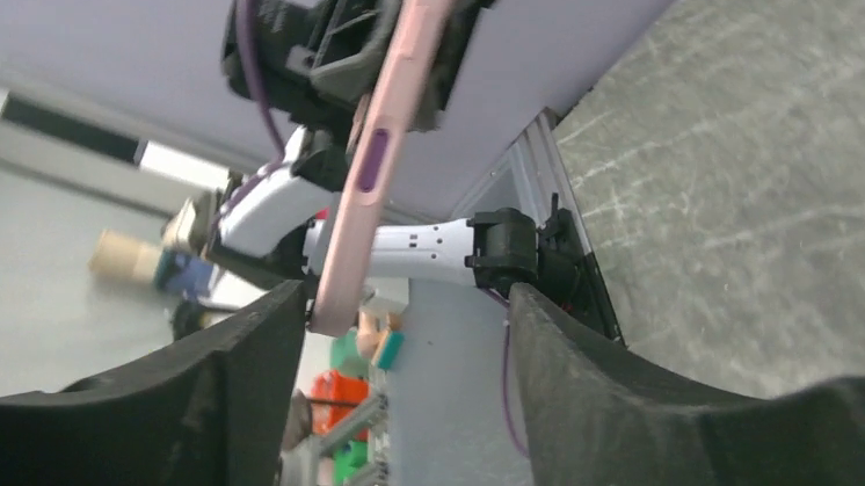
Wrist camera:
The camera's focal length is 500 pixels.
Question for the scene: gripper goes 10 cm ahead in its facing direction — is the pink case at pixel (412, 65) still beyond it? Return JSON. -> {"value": false}
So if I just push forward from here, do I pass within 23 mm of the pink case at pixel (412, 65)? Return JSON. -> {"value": false}
